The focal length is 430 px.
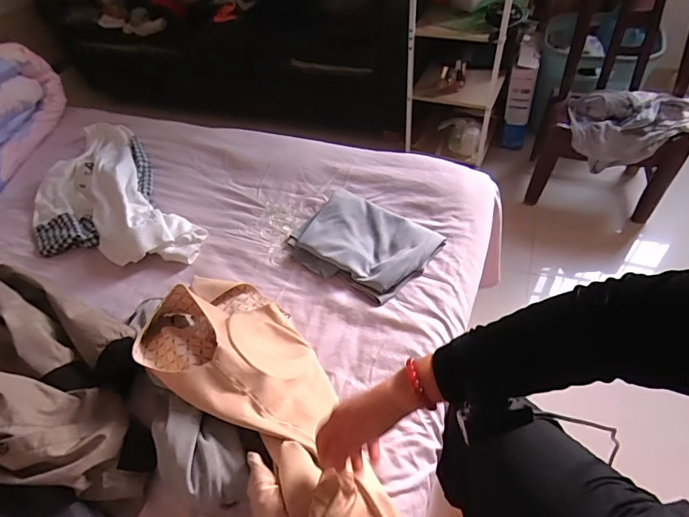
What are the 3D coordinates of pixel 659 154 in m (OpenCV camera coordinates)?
(1.006, -0.331, 1.358)

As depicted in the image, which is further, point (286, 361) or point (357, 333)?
point (357, 333)

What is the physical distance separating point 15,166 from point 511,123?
1.80m

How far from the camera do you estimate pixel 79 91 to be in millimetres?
2367

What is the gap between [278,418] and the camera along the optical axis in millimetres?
556

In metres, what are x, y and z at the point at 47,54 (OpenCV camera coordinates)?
(-1.542, -1.057, 2.208)

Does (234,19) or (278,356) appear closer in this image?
(278,356)

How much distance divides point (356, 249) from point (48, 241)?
0.66 meters

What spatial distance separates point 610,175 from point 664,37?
508 millimetres

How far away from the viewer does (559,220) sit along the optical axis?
1.59m

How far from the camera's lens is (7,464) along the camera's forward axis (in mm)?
544

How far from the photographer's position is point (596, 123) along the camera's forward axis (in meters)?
1.41

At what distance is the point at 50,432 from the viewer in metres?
0.56

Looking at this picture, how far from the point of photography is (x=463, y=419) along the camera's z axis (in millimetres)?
429

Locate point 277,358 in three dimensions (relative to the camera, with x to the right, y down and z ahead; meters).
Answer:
(-0.097, 0.145, 0.619)

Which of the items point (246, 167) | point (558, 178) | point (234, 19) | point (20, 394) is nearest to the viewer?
point (20, 394)

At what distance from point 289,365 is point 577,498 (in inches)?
15.11

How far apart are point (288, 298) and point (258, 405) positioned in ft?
0.79

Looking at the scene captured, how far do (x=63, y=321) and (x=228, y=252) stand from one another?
29.9 centimetres

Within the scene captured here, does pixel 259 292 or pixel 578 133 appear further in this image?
pixel 578 133

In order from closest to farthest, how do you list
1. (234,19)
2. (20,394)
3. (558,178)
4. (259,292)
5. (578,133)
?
(20,394) → (259,292) → (578,133) → (558,178) → (234,19)

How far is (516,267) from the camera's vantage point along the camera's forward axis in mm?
1499

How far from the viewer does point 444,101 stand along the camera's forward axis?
5.242 feet
